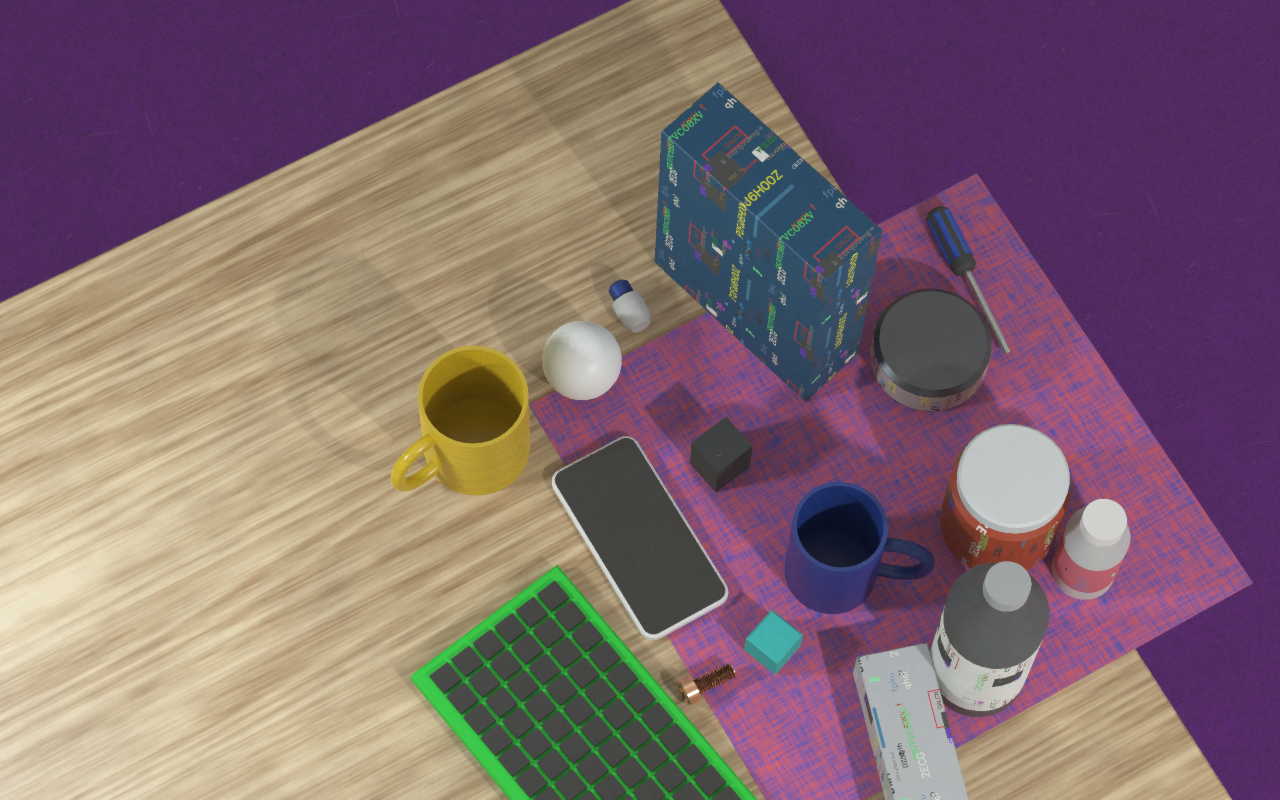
dist the mug at pixel [844, 549] to the bolt at pixel [704, 683]: 0.5 feet
3D distance between the screwdriver at pixel [961, 261] and the bottle at pixel [988, 638]: 1.2 feet
the spot at pixel [559, 654] / the spot at pixel [485, 755] distance: 0.3 feet
measured depth of the mug at pixel [844, 549]: 7.6 feet
the spot at pixel [1091, 331] range from camera: 10.7 feet
the spot at pixel [98, 618] depth from viewpoint: 7.5 feet
